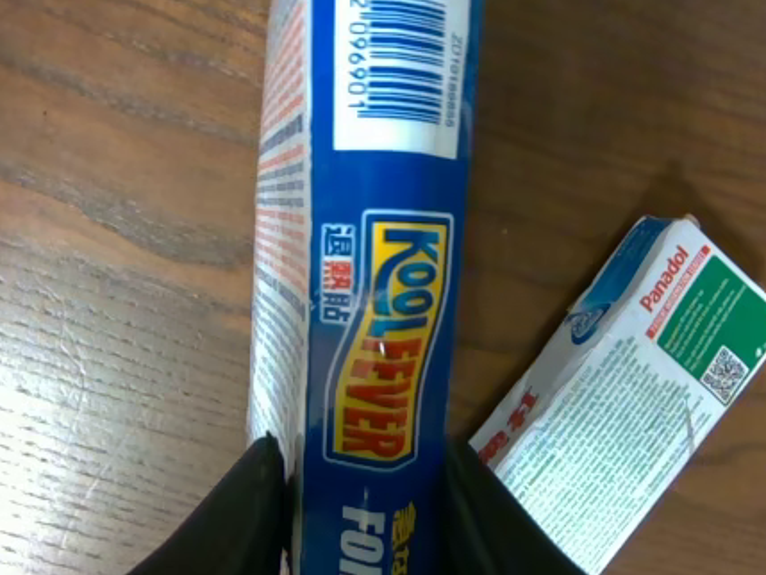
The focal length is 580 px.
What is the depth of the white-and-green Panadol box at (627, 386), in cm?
16.7
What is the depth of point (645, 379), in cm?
16.8
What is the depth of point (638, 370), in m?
0.167
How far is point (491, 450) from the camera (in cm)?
17.5
